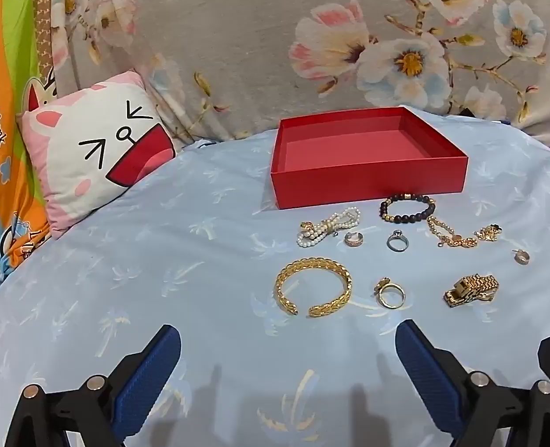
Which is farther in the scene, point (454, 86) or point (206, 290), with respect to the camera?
point (454, 86)

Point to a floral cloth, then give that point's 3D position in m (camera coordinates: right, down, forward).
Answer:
[242,27], at (-0.074, -0.429, 0.472)

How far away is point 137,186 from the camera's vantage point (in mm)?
523

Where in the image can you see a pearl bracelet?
(329, 225)

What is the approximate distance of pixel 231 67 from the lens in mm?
544

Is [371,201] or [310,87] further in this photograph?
[310,87]

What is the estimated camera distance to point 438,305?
162 millimetres

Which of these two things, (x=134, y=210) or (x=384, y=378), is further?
(x=134, y=210)

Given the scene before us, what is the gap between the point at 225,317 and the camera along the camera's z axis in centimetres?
19.3

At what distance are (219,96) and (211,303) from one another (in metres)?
0.546

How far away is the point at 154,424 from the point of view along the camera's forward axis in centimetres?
12.2

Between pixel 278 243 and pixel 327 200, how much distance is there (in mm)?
87

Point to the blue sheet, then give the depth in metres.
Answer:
(207, 435), 0.116 metres

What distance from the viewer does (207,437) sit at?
0.115m

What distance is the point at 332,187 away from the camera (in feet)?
0.983

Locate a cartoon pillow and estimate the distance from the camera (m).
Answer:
[92, 150], 0.457 m

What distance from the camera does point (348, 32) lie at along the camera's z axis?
1.475ft

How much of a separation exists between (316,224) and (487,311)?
18.6cm

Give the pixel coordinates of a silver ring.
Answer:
[398, 241]

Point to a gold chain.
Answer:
(460, 234)

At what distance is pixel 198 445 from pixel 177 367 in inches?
2.38

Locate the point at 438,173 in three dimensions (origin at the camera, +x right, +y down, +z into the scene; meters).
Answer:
(0.191, -0.063, 0.274)

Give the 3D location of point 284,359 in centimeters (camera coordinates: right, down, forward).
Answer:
(0.5, 8.5, 15.5)
